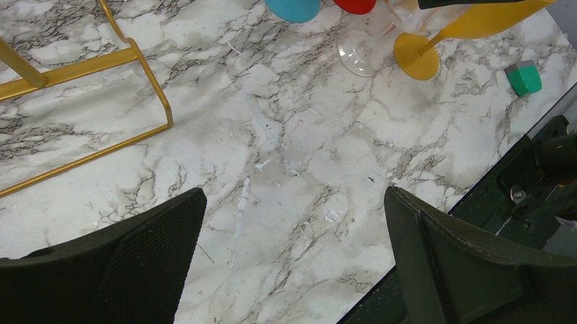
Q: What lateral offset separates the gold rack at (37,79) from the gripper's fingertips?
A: Left: 19.3 centimeters
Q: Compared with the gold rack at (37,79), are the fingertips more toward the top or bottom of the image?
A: Bottom
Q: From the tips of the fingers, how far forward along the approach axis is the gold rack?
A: 10.9 centimeters
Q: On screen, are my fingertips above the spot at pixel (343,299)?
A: Yes
